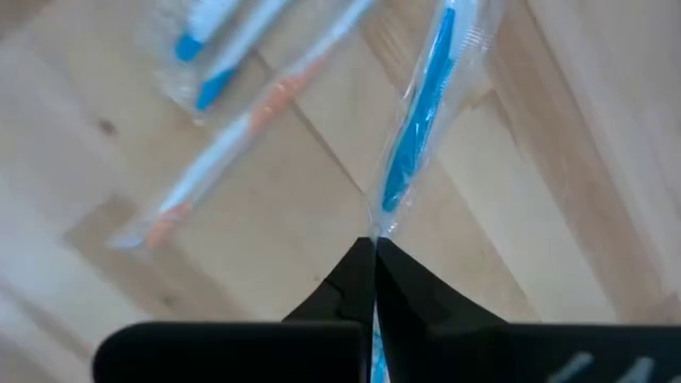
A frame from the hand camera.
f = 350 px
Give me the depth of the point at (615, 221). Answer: Roughly 212 mm from the viewpoint.
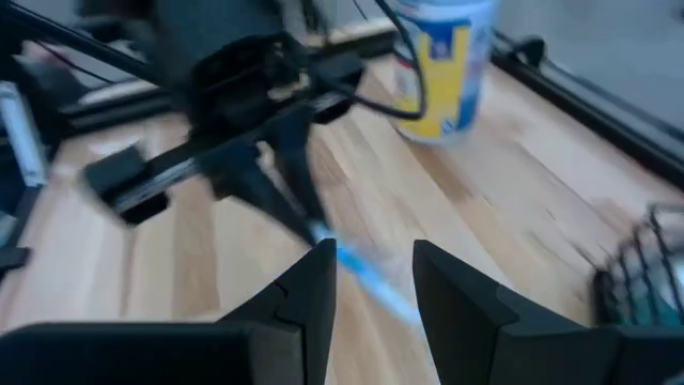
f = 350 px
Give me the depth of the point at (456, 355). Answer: Roughly 74 mm from the viewpoint.
